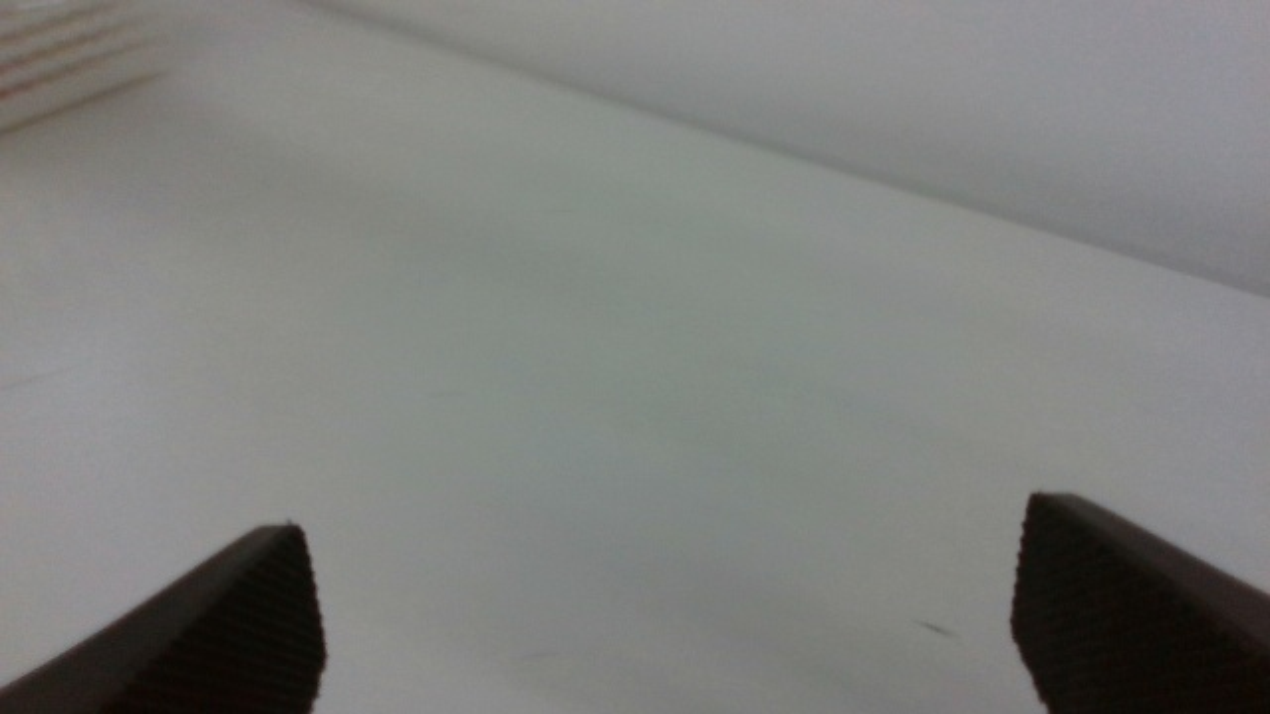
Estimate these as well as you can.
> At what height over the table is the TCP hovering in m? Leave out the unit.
0.198
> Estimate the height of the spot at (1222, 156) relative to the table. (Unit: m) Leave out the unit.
0.061
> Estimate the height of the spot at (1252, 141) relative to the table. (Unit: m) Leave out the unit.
0.074
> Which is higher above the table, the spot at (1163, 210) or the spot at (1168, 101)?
spot at (1168, 101)
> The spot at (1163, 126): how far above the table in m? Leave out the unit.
0.069
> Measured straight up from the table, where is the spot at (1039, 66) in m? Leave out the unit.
0.085
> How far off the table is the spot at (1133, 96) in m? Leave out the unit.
0.081
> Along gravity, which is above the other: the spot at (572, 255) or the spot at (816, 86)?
spot at (816, 86)
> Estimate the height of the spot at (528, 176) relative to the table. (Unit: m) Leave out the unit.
0.000
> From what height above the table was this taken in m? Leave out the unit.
0.300
